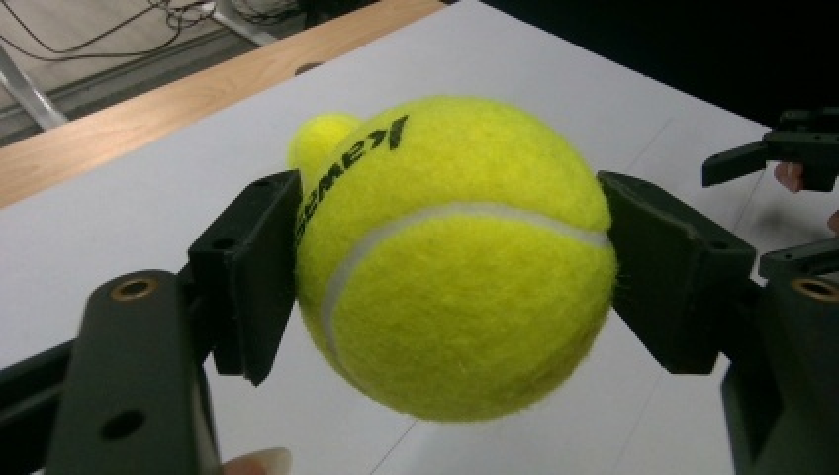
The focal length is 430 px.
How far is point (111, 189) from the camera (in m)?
0.313
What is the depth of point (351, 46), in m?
0.513
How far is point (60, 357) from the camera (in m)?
0.066
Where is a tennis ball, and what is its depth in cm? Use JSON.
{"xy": [456, 254], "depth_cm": 7.3}
